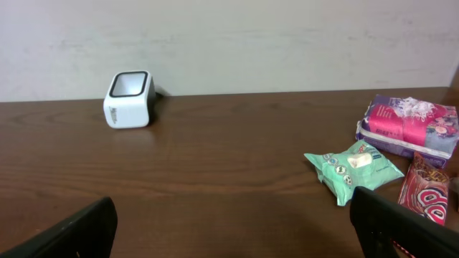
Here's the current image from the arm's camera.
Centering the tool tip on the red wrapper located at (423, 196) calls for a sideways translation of 24 centimeters to the right.
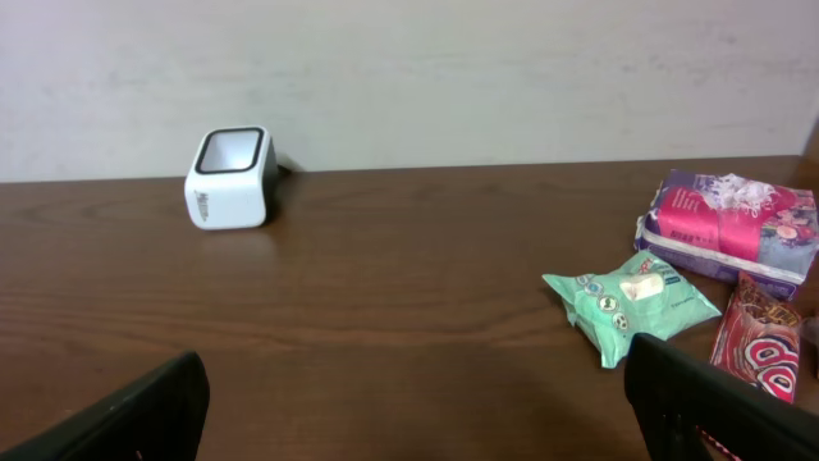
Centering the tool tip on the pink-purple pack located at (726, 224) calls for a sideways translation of 27 centimeters to the right.
